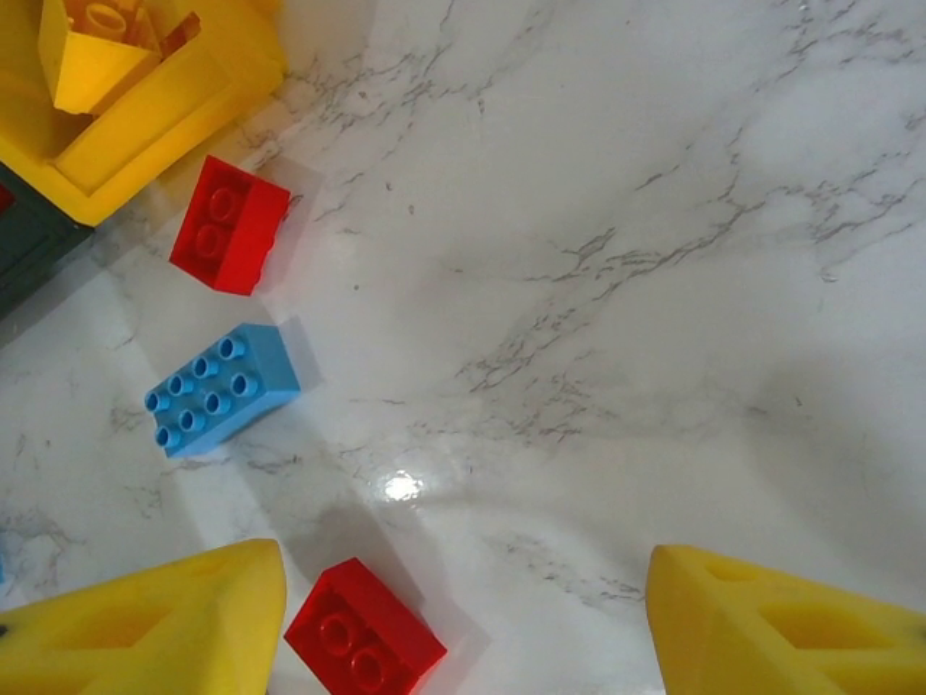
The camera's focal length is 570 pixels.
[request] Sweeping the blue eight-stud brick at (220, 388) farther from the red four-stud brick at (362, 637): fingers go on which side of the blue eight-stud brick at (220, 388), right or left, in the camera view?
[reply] right
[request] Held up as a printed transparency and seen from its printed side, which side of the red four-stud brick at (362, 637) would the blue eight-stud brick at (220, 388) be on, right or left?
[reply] left
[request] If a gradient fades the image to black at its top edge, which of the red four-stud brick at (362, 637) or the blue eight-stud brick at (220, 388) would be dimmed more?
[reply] the blue eight-stud brick
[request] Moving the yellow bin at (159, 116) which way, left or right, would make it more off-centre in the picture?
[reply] left
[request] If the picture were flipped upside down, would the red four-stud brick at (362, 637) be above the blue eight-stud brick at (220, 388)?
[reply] yes
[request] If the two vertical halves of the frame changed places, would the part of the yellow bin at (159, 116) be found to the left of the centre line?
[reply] no
